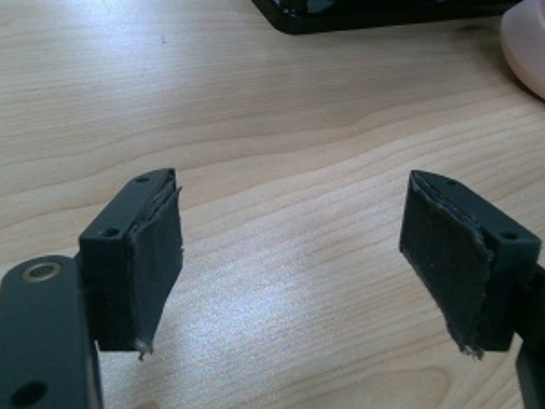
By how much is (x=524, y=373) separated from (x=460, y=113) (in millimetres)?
208

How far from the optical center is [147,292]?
0.270 feet

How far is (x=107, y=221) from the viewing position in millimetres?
78

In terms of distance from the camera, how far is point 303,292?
0.151 m

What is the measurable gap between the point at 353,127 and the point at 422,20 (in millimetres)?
158

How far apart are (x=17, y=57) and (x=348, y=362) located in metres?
0.206

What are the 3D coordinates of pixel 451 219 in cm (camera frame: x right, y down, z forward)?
(3.9, 0.3, 8.7)

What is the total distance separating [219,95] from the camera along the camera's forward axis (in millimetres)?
207

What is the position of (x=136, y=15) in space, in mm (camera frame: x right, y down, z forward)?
(-80, -112, 232)

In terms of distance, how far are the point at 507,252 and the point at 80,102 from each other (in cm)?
18.1

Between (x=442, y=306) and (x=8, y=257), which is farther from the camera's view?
(x=8, y=257)

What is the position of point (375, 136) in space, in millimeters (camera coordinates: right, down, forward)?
(56, -37, 215)

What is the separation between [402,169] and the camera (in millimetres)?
204

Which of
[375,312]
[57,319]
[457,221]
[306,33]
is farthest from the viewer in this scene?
[306,33]

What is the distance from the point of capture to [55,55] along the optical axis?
0.645 ft

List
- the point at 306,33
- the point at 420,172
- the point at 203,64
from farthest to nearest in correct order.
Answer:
the point at 306,33 → the point at 203,64 → the point at 420,172

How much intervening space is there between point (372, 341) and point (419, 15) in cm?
26.4

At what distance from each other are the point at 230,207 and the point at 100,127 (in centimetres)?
7.1

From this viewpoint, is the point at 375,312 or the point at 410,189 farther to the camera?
the point at 375,312

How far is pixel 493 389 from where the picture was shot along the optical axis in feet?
0.473

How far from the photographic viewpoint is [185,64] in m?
0.215

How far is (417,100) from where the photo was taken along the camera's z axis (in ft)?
0.801
